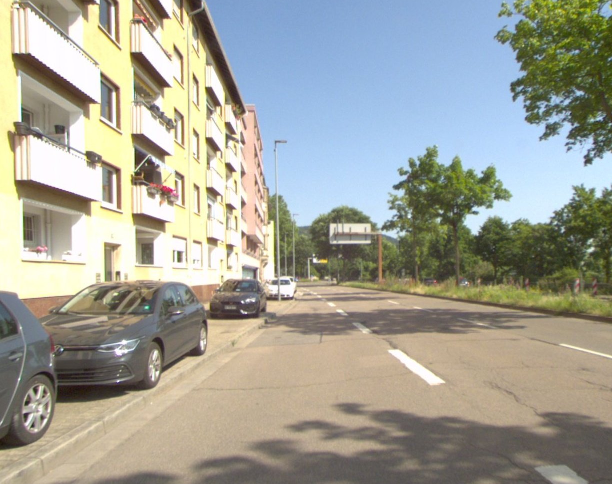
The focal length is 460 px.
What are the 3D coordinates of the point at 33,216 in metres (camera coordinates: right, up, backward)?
(-7.32, 0.64, -13.07)

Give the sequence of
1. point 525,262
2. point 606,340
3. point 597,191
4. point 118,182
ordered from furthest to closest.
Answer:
point 525,262 > point 597,191 > point 118,182 > point 606,340

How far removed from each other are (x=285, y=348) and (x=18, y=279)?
6.07 m

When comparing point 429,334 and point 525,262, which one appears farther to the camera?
point 525,262

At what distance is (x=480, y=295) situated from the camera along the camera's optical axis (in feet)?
70.5

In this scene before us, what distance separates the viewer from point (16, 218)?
1056 centimetres

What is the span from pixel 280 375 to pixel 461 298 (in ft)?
60.3

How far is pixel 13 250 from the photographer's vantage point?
10.4 meters

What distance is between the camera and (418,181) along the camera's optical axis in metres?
28.2

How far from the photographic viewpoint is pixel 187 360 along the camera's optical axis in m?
9.01

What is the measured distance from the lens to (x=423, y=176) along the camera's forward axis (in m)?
30.7

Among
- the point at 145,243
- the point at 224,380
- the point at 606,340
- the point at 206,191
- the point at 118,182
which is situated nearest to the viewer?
the point at 224,380

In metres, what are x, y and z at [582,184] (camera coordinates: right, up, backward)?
(20.98, 4.27, -33.28)

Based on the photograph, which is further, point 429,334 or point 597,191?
point 597,191

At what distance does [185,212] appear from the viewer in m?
21.7

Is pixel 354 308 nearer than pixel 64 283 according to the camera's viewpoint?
No

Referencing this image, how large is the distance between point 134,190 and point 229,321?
5558mm

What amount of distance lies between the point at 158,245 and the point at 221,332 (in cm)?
672

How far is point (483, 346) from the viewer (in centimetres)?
958

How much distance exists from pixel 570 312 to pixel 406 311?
666 centimetres

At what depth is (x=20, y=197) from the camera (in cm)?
1075

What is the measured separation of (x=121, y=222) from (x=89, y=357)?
1060 cm

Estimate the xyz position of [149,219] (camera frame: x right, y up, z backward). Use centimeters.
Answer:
(-554, 74, -1705)
